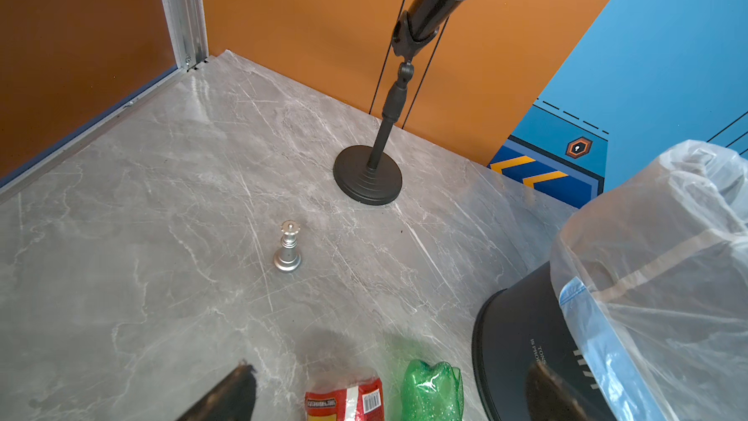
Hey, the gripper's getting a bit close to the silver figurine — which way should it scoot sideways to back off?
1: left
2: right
2
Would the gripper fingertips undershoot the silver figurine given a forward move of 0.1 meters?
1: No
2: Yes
2
